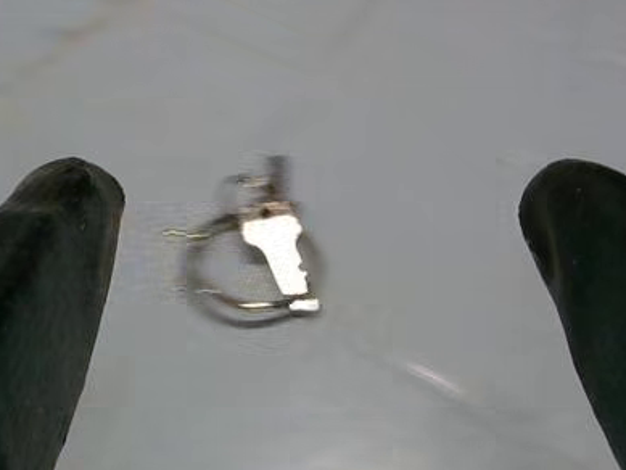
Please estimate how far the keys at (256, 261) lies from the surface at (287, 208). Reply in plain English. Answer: It's about 24 mm.
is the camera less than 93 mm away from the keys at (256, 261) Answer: no
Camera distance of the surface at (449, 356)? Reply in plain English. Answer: Estimated at 190 mm.
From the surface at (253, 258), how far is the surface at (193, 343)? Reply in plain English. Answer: Best guess: 34 mm.
